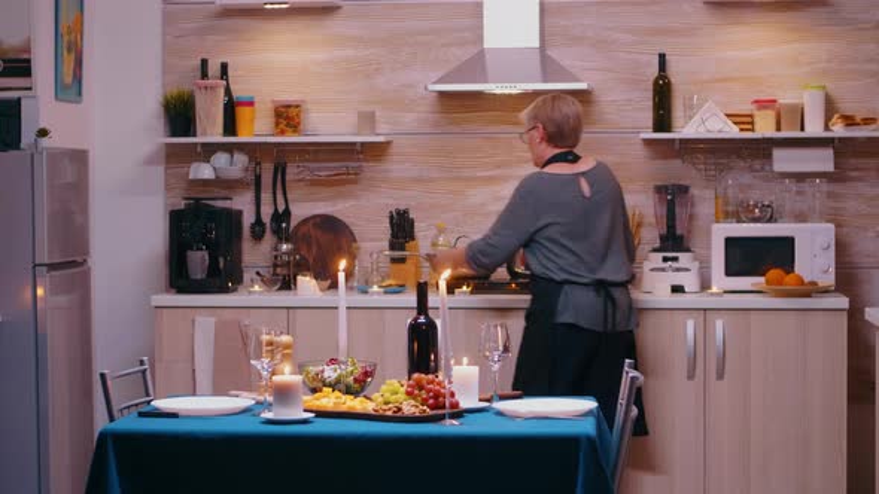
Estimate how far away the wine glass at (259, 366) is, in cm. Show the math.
Endpoints: (248, 322), (267, 409)
Actual size ≈ 21.7 cm
Size in pixels = √((267 − 248)² + (409 − 322)²) = 89 px
Focal length ≈ 1370 px
Depth = focal length × actual size / size in pixels = 1370 × 21.7 / 89 = 334.0 cm
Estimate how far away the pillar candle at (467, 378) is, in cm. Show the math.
Endpoints: (466, 357), (465, 407)
Actual size ≈ 12.2 cm
Size in pixels = √((466 − 465)² + (407 − 357)²) = 50 px
Depth = focal length × actual size / size in pixels = 1370 × 12.2 / 50 = 334.3 cm
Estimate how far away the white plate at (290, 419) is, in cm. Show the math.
Endpoints: (259, 417), (313, 418)
Actual size ≈ 12.3 cm
Size in pixels = √((313 − 259)² + (418 − 417)²) = 54 px
Depth = focal length × actual size / size in pixels = 1370 × 12.3 / 54 = 312.1 cm
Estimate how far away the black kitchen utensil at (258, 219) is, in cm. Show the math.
Endpoints: (258, 160), (257, 241)
Actual size ≈ 34.5 cm
Size in pixels = √((258 − 257)² + (241 − 160)²) = 81 px
Depth = focal length × actual size / size in pixels = 1370 × 34.5 / 81 = 583.5 cm
